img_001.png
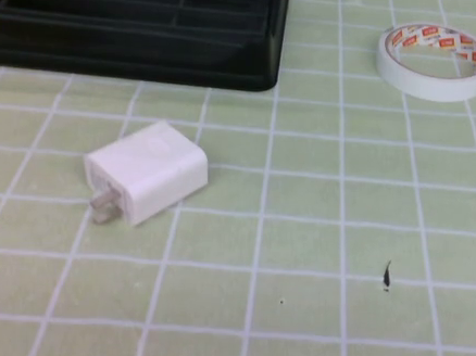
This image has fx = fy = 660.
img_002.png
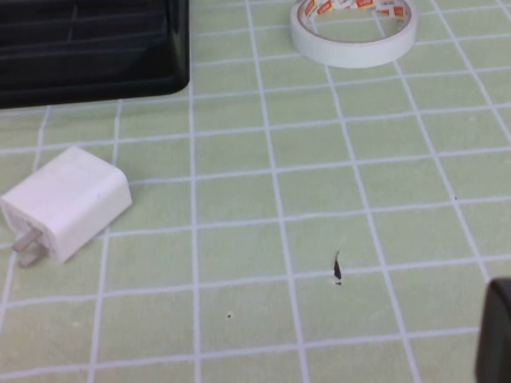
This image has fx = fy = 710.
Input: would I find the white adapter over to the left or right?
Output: left
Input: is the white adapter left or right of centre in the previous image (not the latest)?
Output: left
